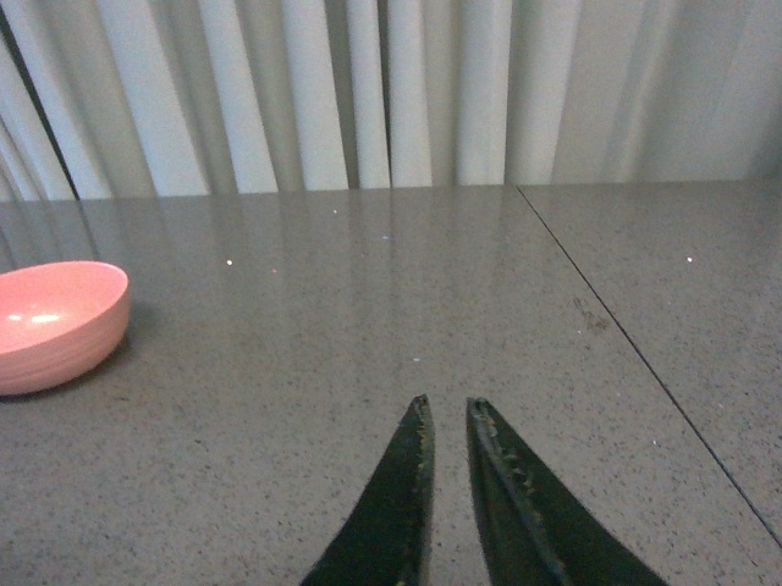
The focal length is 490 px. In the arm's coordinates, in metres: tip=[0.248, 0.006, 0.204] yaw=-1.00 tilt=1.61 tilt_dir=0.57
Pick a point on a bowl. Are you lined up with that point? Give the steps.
Bowl: at (64, 310)
Spot straight below the gripper: below the image
Gap right in the image ~ -0.299 m
Gap up in the image ~ 0.286 m
Image right, in the arm's axes = (cos(yaw), sin(yaw)) = (cos(-1.00), sin(-1.00)) = (0.540, -0.841)
Image up, in the arm's axes = (-sin(yaw), cos(yaw)) = (0.841, 0.540)
Move = gap right * image right + gap up * image up = -0.299 * (0.540, -0.841) + 0.286 * (0.841, 0.540) = (0.079, 0.406) m
Goal = tip + move = (0.248, 0.006) + (0.079, 0.406) = (0.327, 0.412) m
Distance to move = sqrt(0.079**2 + 0.406**2) = 0.414 m
Lined up (within 0.02 m)? 0.414 >= 0.02, so no
